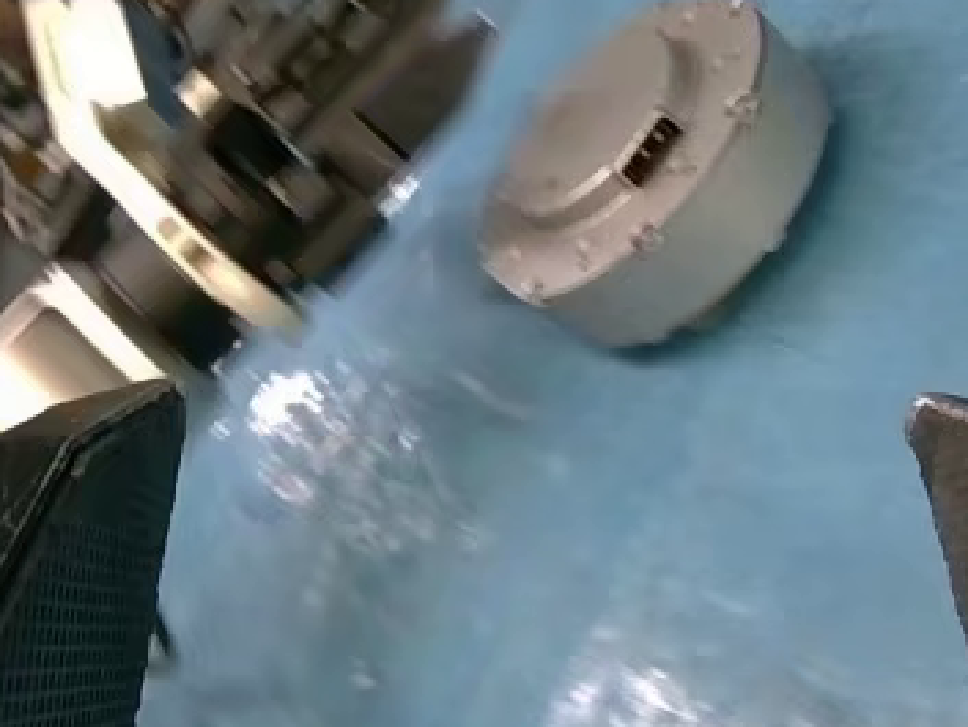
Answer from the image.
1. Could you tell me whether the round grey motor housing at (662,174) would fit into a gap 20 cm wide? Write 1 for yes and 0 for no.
1
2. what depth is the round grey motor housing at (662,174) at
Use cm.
The round grey motor housing at (662,174) sits about 24.4 cm away.
